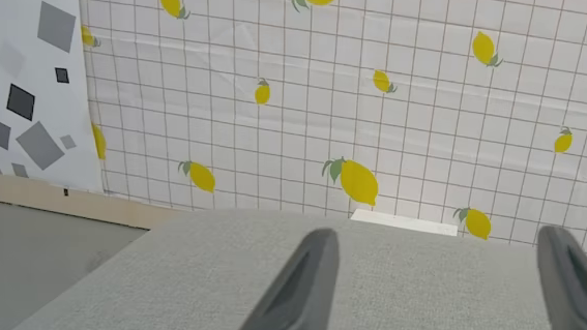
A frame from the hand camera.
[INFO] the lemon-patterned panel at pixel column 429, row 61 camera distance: 94 cm
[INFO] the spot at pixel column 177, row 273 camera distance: 46 cm
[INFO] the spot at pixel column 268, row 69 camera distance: 105 cm
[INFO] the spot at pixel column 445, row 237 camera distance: 50 cm
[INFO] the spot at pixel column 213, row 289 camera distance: 43 cm
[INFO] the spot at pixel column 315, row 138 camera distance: 106 cm
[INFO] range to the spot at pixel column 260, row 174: 113 cm
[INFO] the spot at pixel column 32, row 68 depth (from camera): 122 cm
